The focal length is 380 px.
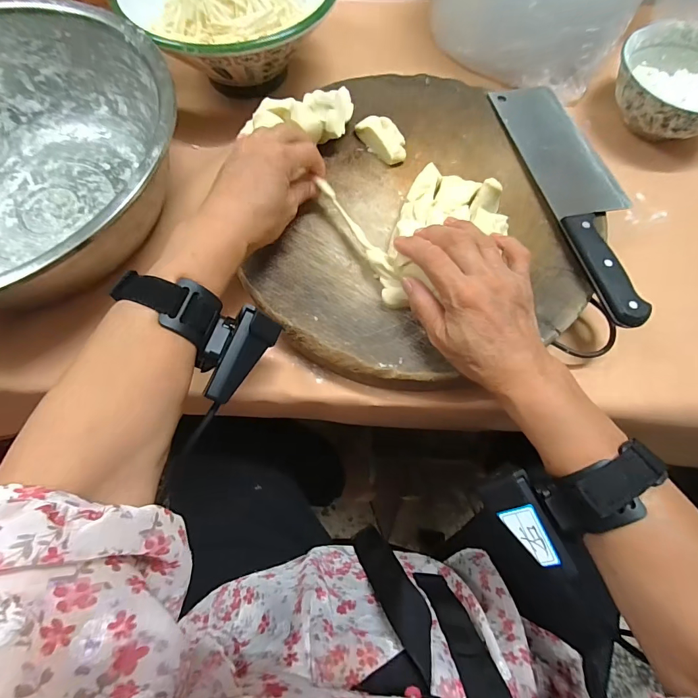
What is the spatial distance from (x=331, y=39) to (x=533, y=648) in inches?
29.39

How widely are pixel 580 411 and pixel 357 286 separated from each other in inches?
7.62

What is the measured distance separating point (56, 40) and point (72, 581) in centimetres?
52.1

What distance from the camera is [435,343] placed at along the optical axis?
0.287 meters

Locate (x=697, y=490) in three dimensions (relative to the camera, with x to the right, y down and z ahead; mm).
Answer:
(740, 302, 808)

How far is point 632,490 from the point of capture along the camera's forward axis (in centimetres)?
22.4

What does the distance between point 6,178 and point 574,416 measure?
2.008 feet

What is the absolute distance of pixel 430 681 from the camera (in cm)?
24.8

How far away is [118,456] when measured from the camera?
0.658ft

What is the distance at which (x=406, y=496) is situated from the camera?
0.952m

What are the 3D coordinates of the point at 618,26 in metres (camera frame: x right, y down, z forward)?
(0.310, -0.370, 0.435)

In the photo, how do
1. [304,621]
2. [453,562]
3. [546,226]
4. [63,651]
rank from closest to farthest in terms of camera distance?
[63,651], [304,621], [546,226], [453,562]

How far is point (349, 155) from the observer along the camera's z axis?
39.0 cm

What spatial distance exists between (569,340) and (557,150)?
0.657 ft

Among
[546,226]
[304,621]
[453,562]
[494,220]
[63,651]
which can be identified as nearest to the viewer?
[63,651]

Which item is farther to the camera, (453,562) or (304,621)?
(453,562)

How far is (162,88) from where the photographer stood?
33.3 centimetres

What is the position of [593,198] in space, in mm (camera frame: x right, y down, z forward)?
(235, -145, 364)

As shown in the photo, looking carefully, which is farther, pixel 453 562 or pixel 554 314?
pixel 453 562

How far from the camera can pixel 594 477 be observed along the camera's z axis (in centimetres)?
22.6

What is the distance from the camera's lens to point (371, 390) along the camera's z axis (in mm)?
342

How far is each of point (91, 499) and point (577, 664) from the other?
1.376 ft

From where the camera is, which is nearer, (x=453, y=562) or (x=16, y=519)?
(x=16, y=519)
